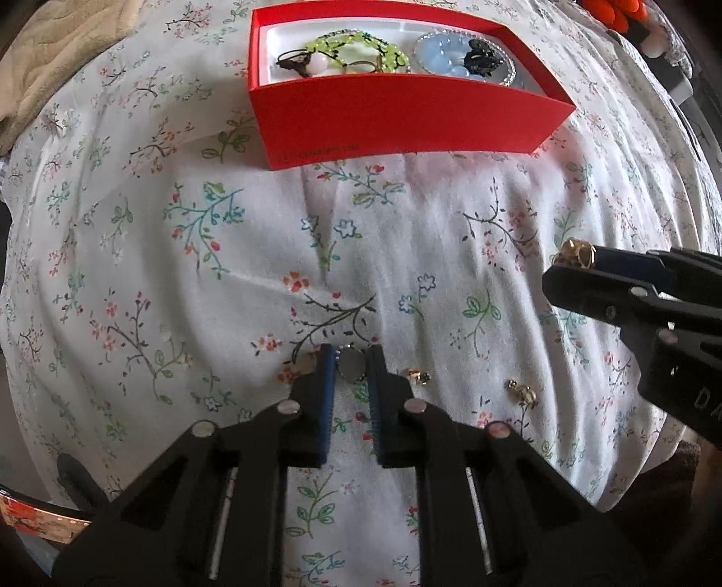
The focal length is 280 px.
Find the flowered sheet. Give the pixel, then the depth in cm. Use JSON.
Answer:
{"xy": [181, 253], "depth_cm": 11.7}

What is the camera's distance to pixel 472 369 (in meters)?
0.12

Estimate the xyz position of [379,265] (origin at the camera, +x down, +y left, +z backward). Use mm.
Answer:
(-9, -14, -126)

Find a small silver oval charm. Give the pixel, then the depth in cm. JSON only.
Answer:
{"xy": [349, 366], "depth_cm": 12.0}

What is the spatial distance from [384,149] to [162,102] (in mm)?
168

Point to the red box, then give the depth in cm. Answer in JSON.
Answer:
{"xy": [406, 122], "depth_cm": 11.5}

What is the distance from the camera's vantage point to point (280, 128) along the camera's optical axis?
0.341 feet

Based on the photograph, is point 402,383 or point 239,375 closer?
point 402,383

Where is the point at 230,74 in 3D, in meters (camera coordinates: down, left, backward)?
(-0.149, 0.084, -0.142)

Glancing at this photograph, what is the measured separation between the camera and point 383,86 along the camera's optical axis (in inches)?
3.55

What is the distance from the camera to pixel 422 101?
101mm

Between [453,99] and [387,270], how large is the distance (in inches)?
3.46

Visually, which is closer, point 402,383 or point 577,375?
point 402,383

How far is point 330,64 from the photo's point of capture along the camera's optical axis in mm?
109

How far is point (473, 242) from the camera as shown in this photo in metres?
0.13

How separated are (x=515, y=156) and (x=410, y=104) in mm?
94

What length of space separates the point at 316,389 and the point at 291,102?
0.349ft

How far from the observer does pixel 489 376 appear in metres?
0.12

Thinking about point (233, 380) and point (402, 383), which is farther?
point (233, 380)

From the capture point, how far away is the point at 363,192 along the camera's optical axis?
0.432 feet
